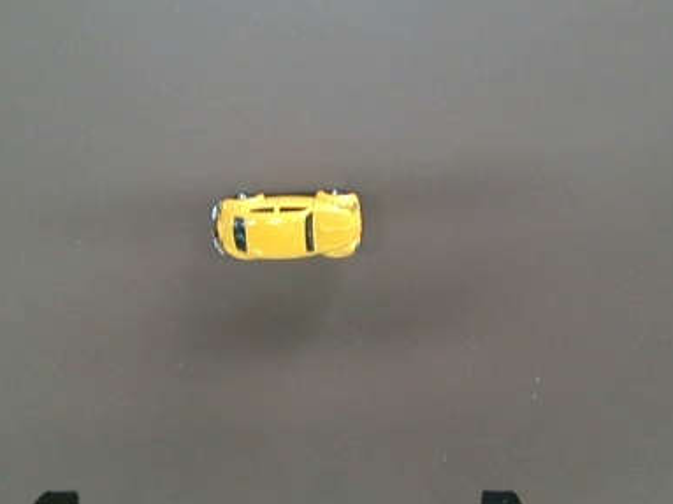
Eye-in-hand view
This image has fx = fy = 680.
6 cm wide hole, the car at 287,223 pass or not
Yes.
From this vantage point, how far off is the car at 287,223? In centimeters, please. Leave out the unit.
48.2
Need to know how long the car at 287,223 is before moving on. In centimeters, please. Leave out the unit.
10.9
